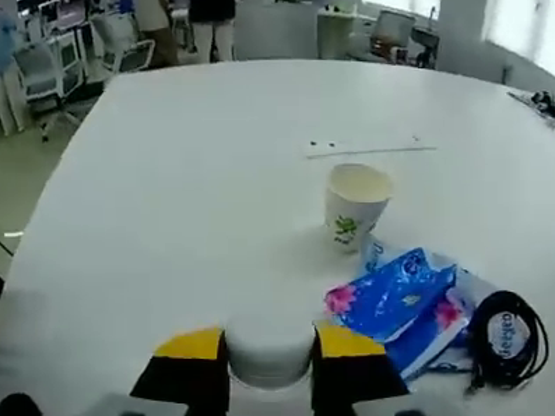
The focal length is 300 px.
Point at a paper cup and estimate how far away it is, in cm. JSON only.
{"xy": [359, 189], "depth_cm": 29.2}
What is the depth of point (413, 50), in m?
2.475
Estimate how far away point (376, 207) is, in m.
0.281
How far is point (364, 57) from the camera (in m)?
2.619
